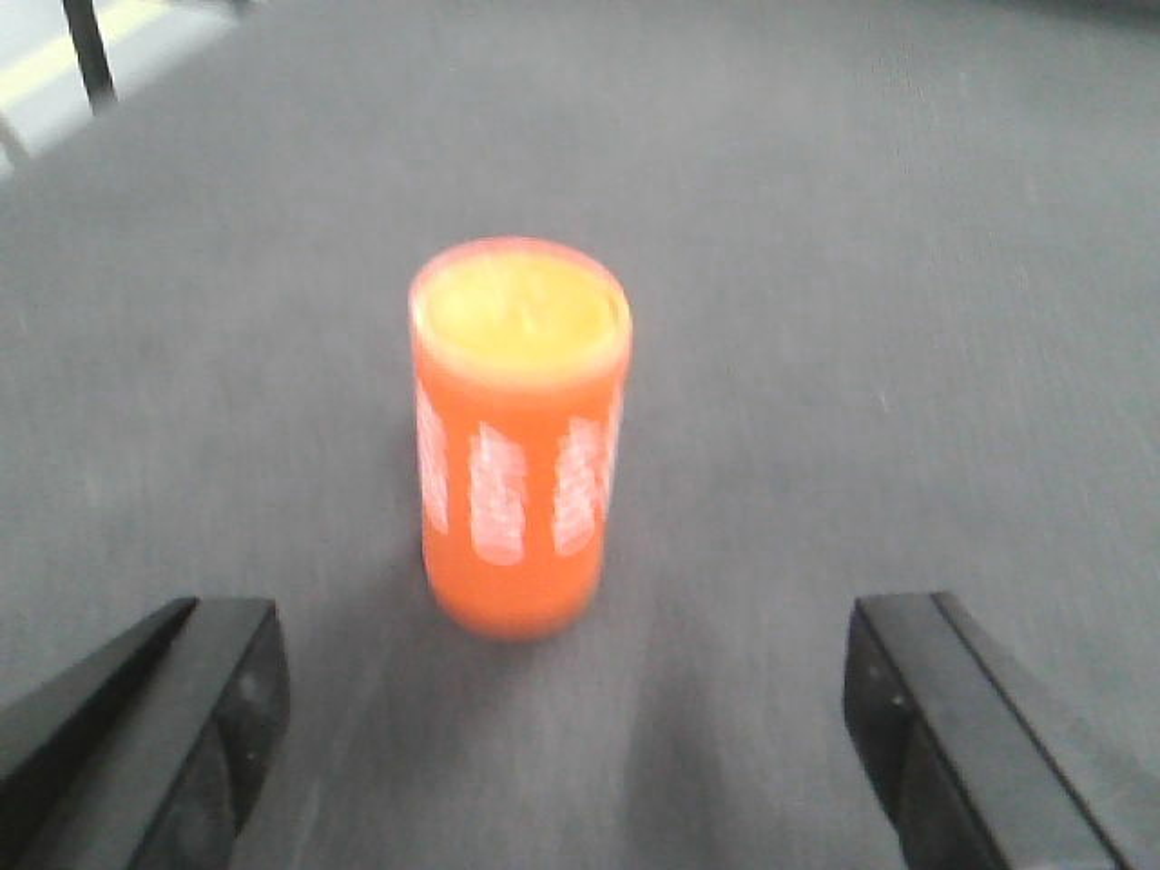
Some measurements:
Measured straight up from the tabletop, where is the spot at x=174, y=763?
9.3 cm
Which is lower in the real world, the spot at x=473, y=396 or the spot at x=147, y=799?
the spot at x=473, y=396
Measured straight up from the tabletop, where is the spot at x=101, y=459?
0.0 cm
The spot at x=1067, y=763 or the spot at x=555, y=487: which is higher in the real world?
the spot at x=1067, y=763
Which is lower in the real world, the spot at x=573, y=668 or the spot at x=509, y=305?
the spot at x=573, y=668
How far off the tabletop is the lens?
17.7 cm
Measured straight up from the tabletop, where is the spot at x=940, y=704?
9.9 cm
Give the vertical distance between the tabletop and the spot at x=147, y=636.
8.6 cm
